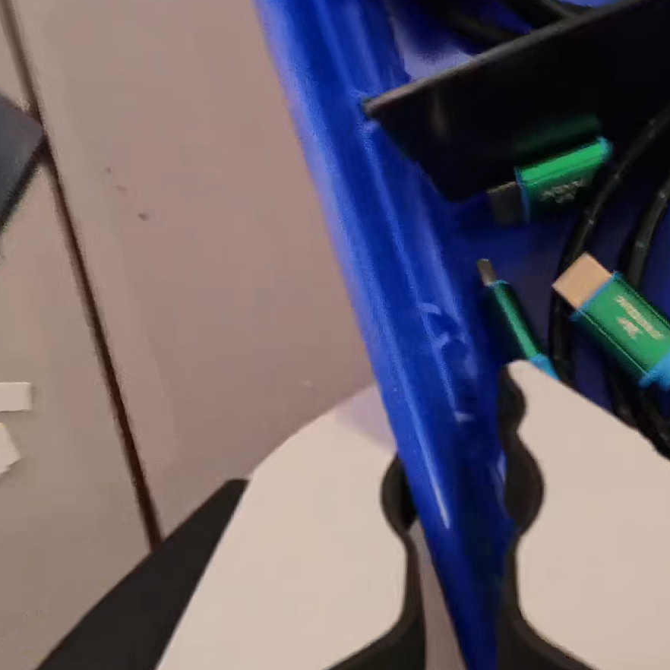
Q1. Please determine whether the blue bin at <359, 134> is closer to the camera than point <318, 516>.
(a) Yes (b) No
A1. b

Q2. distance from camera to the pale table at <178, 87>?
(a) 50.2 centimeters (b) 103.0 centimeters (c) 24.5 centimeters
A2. c

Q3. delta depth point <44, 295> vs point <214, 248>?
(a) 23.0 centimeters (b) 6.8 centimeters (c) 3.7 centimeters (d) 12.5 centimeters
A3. c

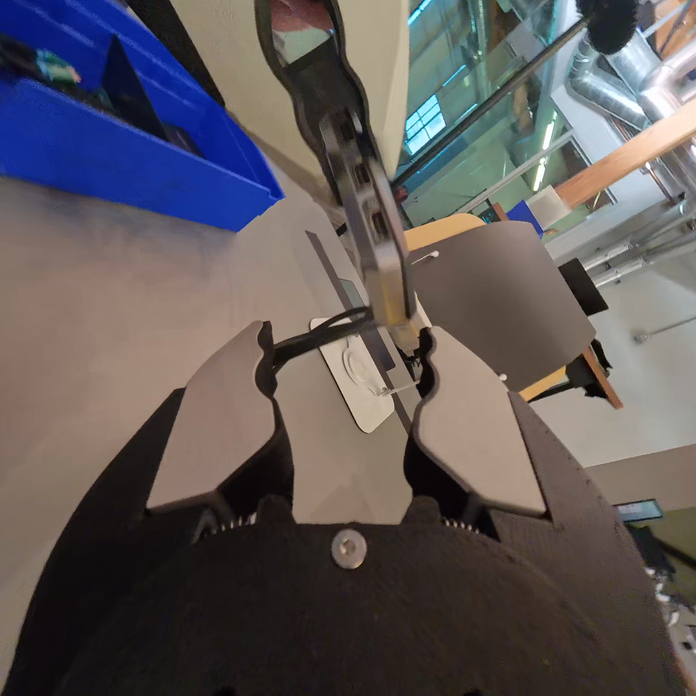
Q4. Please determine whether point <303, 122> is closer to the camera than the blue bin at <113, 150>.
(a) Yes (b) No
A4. a

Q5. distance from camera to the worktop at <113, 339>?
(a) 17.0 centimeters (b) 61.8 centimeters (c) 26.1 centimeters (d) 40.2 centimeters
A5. c

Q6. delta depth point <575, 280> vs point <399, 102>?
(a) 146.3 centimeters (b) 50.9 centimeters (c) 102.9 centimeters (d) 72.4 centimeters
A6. a

